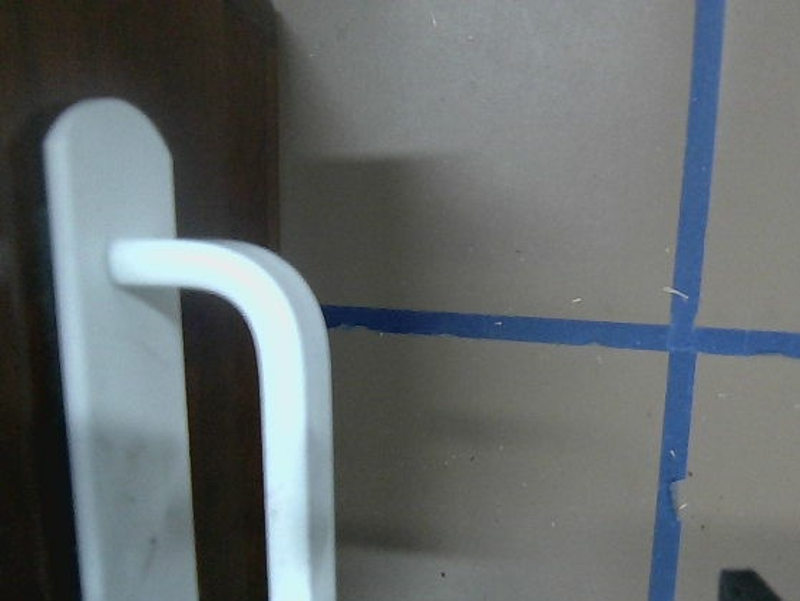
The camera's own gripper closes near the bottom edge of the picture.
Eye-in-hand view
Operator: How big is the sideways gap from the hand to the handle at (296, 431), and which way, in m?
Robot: Left by 0.039 m.
